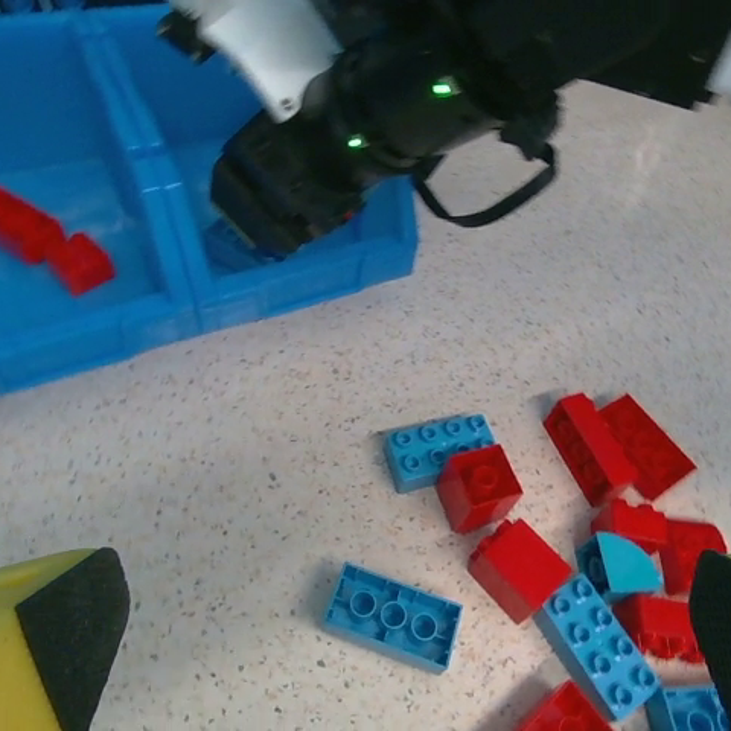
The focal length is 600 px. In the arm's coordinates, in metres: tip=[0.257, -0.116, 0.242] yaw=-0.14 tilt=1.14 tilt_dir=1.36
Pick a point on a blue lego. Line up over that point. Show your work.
Blue lego: pixel (405, 623)
Going straight down, the gripper lands: below the image
Offset right in the image ≈ 0.032 m
Offset up in the image ≈ 0.050 m
Image right, in the arm's axes = (cos(yaw), sin(yaw)) = (cos(-0.14), sin(-0.14)) = (0.990, -0.140)
Image up, in the arm's axes = (-sin(yaw), cos(yaw)) = (0.140, 0.990)
Move = offset right × image right + offset up × image up = 0.032 × (0.990, -0.140) + 0.050 × (0.140, 0.990) = (0.039, 0.045) m
Target = tip + move = (0.257, -0.116) + (0.039, 0.045) = (0.296, -0.071) m
Distance to move = √(0.039² + 0.045²) = 0.060 m
Lined up already (within 0.02 m)? 0.060 ≥ 0.02, so no
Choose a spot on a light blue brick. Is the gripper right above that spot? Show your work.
Light blue brick: pixel (419, 450)
Going straight down, the gripper lands: below the image
Offset right in the image ≈ 0.039 m
Offset up in the image ≈ 0.146 m
Image right, in the arm's axes = (cos(yaw), sin(yaw)) = (cos(-0.14), sin(-0.14)) = (0.990, -0.140)
Image up, in the arm's axes = (-sin(yaw), cos(yaw)) = (0.140, 0.990)
Move = offset right × image right + offset up × image up = 0.039 × (0.990, -0.140) + 0.146 × (0.140, 0.990) = (0.059, 0.139) m
Target = tip + move = (0.257, -0.116) + (0.059, 0.139) = (0.316, 0.023) m
Distance to move = √(0.059² + 0.139²) = 0.151 m
Lined up (within 0.02 m)? 0.151 ≥ 0.02, so no
